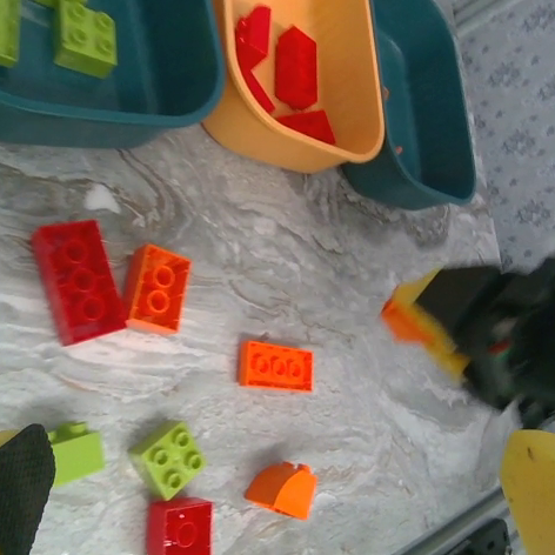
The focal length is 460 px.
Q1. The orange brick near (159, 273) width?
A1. ~3.5 cm

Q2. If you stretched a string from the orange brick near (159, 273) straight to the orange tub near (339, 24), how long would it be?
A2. ~31.0 cm

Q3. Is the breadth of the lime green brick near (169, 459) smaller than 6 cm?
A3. yes

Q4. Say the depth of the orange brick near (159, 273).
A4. ~28.3 cm

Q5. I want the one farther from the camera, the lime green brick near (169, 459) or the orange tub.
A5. the orange tub

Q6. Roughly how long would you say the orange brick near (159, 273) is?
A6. ~5.0 cm

